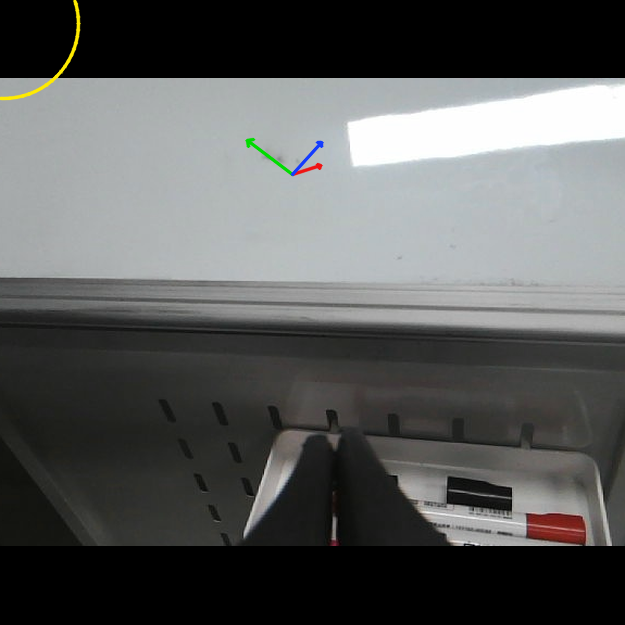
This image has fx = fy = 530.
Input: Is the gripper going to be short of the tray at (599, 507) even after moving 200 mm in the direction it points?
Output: nope
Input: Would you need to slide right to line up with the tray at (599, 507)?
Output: yep
